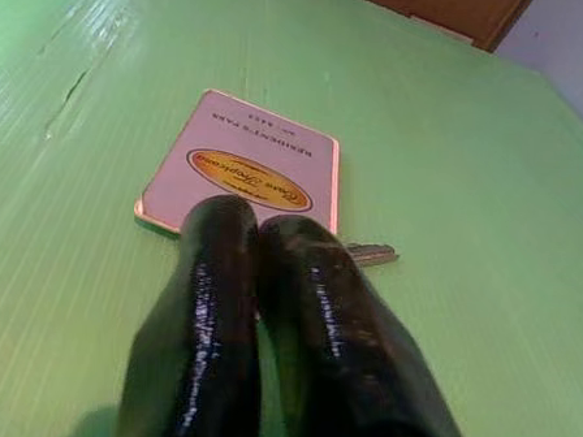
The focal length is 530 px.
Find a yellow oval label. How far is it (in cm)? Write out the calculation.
Pixel: (233, 173)
Endpoints: (189, 152), (310, 207)
Apparent size = sqrt((310 - 189)**2 + (207 - 152)**2) = 133 px
True size ~ 4.3 cm
Depth = focal length * true size / apparent size = 530 * 4.3 / 133 = 17.1 cm
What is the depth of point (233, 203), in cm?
10.8
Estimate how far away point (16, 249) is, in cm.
12.2
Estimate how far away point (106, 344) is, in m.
0.112
